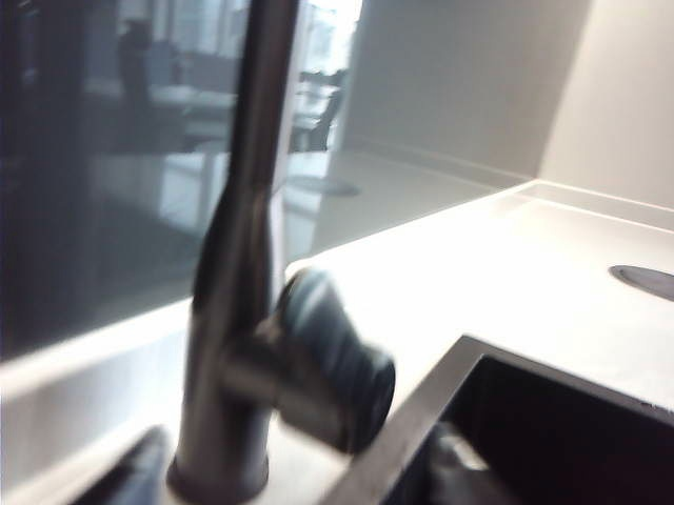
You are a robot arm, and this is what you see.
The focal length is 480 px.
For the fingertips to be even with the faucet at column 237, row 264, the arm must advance 98 millimeters.
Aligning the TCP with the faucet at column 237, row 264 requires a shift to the left.
